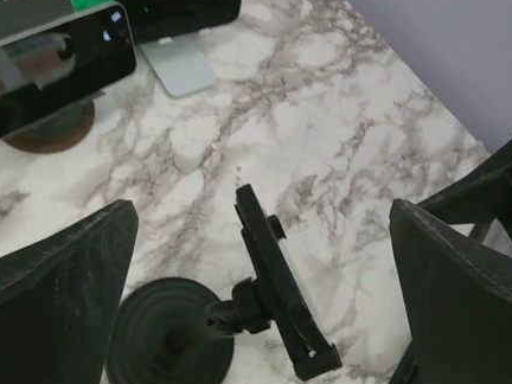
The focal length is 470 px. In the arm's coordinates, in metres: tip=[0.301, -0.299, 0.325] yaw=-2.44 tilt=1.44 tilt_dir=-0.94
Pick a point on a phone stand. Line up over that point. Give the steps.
Phone stand: at (55, 134)
Going straight down, the gripper lands at: (108, 349)
Error right in the image ≈ -0.084 m
Error up in the image ≈ 0.180 m
Image right, in the arm's axes = (cos(yaw), sin(yaw)) = (cos(-2.44), sin(-2.44)) = (-0.764, -0.645)
Image up, in the arm's axes = (-sin(yaw), cos(yaw)) = (0.645, -0.764)
Move = error right × image right + error up × image up = -0.084 × (-0.764, -0.645) + 0.180 × (0.645, -0.764) = (0.180, -0.083) m
Goal = tip + move = (0.301, -0.299) + (0.180, -0.083) = (0.481, -0.382) m
Distance to move = √(0.180² + (-0.083)²) = 0.198 m
Lined up before moving (within 0.02 m)? 0.198 ≥ 0.02, so no
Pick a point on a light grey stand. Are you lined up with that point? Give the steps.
Light grey stand: at (180, 65)
Going straight down, the gripper lands at: (108, 349)
Error right in the image ≈ 0.022 m
Error up in the image ≈ 0.305 m
Image right, in the arm's axes = (cos(yaw), sin(yaw)) = (cos(-2.44), sin(-2.44)) = (-0.764, -0.645)
Image up, in the arm's axes = (-sin(yaw), cos(yaw)) = (0.645, -0.764)
Move = error right × image right + error up × image up = 0.022 × (-0.764, -0.645) + 0.305 × (0.645, -0.764) = (0.180, -0.247) m
Goal = tip + move = (0.301, -0.299) + (0.180, -0.247) = (0.481, -0.546) m
Distance to move = √(0.180² + (-0.247)²) = 0.306 m
Lined up (within 0.02 m)? 0.306 ≥ 0.02, so no
